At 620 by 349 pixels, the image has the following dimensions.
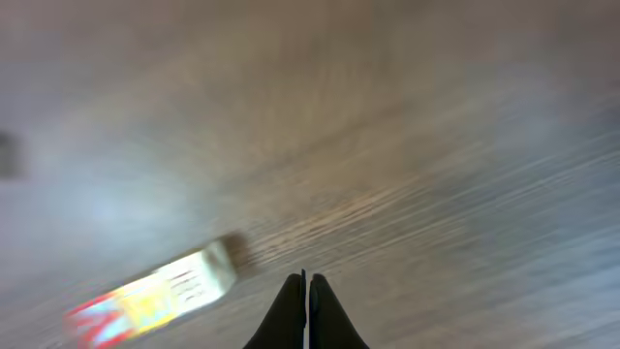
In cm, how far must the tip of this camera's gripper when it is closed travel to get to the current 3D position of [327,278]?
13.1

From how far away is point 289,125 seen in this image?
0.721 ft

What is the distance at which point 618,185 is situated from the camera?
201 mm

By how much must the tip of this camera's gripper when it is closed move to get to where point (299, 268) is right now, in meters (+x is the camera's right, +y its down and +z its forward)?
(-0.005, 0.031, 0.126)

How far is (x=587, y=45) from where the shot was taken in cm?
20.1

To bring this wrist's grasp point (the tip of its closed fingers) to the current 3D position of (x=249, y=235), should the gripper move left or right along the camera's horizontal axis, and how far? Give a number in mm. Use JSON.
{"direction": "left", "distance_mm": 41}

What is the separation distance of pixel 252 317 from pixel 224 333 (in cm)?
2.5

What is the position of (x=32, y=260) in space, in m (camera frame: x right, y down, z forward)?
(-0.212, 0.067, 0.240)

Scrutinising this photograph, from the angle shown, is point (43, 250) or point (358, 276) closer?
point (358, 276)

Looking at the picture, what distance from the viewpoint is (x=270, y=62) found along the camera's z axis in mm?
220

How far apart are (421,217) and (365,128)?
7.1cm

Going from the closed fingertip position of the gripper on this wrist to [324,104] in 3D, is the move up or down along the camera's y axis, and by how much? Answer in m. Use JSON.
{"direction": "up", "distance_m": 0.083}

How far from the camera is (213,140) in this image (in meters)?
0.225

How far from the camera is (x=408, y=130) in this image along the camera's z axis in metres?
0.212

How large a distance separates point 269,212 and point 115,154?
124 millimetres

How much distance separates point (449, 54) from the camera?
8.23 inches

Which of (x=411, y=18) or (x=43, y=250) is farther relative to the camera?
(x=43, y=250)

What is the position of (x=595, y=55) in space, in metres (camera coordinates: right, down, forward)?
(0.186, -0.076, 0.201)

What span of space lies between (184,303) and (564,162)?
0.264 meters

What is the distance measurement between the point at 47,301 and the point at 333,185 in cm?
23.7

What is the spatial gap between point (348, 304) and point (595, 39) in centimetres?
23.7

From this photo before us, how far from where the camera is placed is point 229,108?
22.4 cm

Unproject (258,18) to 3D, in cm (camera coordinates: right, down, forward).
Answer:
(-3.5, -10.9, 22.0)

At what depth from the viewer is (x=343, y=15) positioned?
215mm
